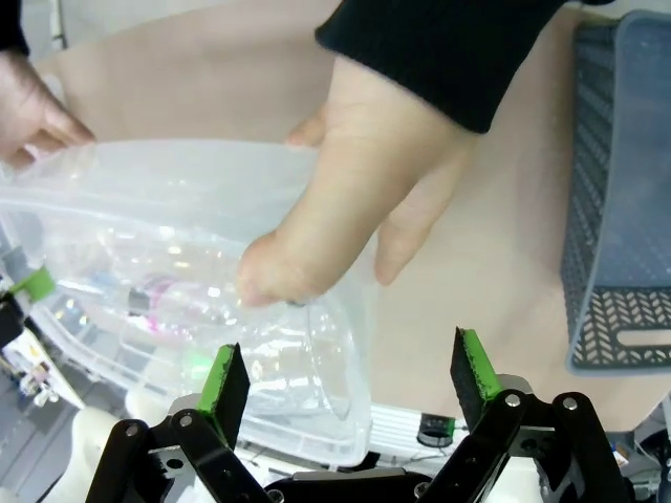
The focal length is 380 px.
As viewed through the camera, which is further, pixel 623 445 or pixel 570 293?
pixel 623 445

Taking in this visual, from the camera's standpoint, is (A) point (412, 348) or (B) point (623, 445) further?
(B) point (623, 445)

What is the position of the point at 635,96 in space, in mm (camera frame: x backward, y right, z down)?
(-244, 271, -147)

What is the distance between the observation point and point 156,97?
38.9 cm

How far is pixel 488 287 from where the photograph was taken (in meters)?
0.414

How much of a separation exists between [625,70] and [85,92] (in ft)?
2.048

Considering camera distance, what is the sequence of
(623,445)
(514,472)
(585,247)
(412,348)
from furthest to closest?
(623,445), (514,472), (412,348), (585,247)

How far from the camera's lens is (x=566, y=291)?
0.345m

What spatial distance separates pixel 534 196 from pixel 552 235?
50mm

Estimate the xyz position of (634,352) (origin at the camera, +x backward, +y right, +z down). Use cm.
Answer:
(-28.8, 29.6, 9.2)

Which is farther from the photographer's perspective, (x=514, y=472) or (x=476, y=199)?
(x=514, y=472)

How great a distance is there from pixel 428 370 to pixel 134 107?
53.3 cm

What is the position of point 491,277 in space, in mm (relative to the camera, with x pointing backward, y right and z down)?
(-405, 174, 20)

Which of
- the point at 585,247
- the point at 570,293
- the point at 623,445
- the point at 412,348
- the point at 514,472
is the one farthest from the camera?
the point at 623,445

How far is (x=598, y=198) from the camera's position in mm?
229

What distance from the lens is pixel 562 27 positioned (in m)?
0.238

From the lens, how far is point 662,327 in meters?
0.295

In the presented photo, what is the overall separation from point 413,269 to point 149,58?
39.4cm

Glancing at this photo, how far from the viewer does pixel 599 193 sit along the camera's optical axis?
0.742 ft

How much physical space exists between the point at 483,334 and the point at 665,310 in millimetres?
235

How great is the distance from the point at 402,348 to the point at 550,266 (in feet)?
0.759

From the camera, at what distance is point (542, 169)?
318mm

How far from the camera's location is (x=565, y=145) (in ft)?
0.974
